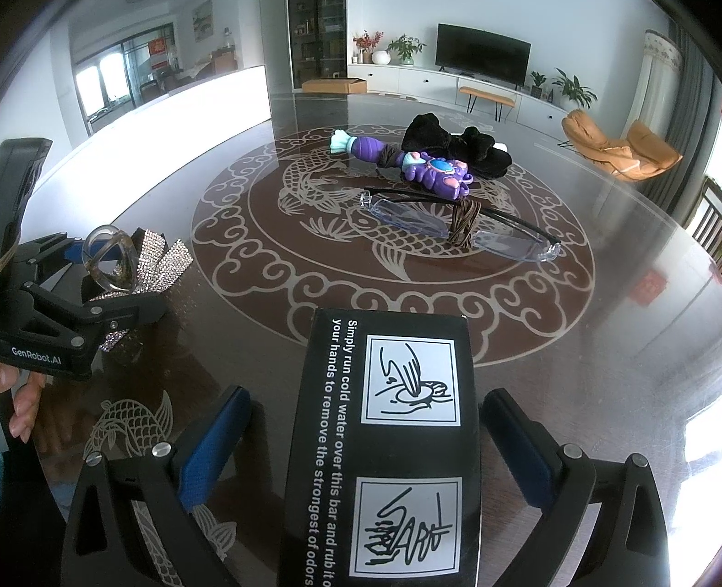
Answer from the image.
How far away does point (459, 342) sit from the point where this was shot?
~0.101 m
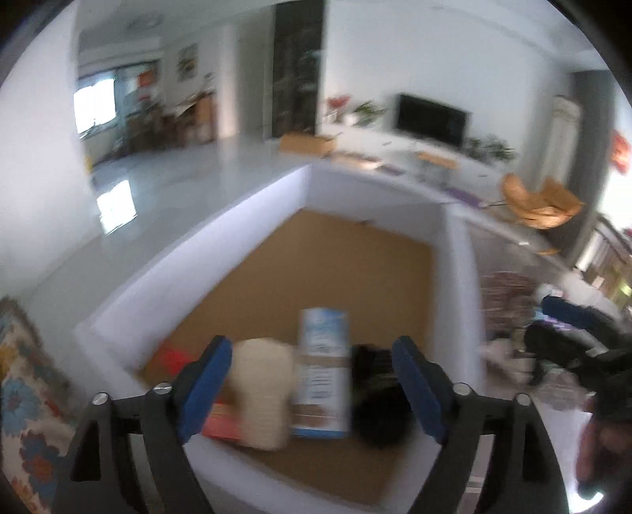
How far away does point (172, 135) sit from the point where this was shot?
~3.415 m
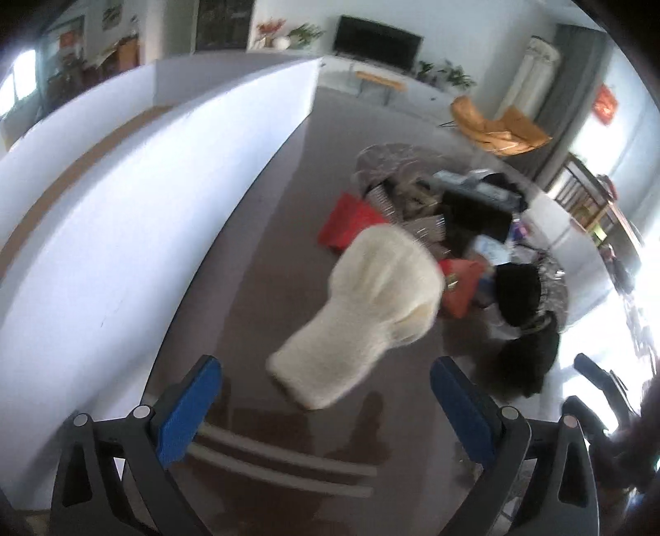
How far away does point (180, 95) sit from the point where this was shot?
~0.309 m
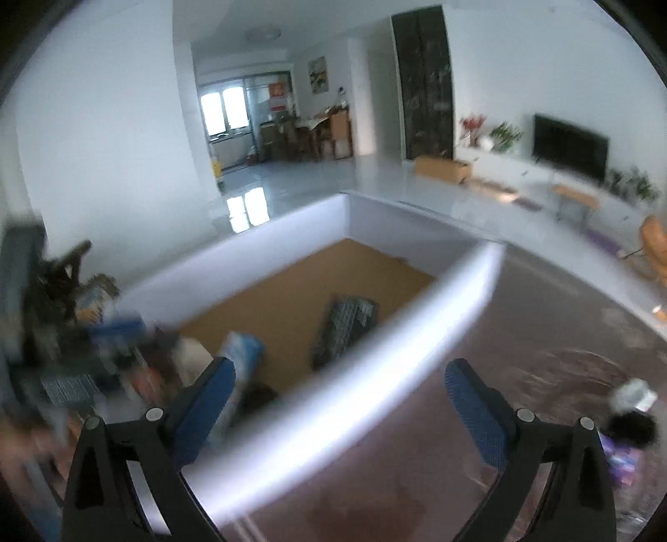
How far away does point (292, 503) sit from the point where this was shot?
~0.167 m
